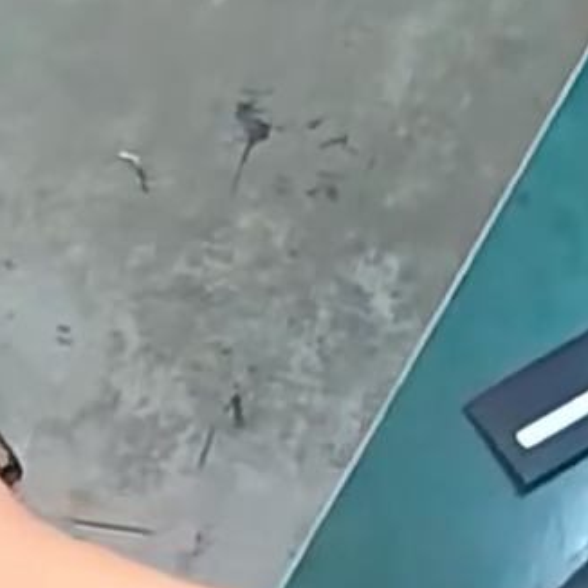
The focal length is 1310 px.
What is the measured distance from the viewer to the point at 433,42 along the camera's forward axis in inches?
54.95

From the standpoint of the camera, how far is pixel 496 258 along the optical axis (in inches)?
15.26

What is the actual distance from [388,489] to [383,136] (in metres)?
1.012

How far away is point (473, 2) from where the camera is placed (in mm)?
1409

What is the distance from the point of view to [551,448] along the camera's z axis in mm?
355

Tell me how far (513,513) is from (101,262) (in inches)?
38.85

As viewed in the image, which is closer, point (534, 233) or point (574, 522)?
point (574, 522)

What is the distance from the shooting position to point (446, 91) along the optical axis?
1.353 m

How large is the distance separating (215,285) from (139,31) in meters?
0.339

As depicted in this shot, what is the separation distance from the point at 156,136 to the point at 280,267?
0.697ft

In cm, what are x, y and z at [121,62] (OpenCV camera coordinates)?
(-18.5, -24.9, 141.4)

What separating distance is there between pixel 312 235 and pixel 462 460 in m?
0.925

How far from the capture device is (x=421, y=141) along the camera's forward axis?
134.2cm

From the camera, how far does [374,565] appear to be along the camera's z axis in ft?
1.127

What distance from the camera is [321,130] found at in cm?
134.4

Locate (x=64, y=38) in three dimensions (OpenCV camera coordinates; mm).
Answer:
(-249, -277, 1428)

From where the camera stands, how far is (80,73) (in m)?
1.414

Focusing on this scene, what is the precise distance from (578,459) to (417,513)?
0.046m

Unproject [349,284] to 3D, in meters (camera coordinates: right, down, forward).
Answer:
(0.053, -0.009, 1.242)
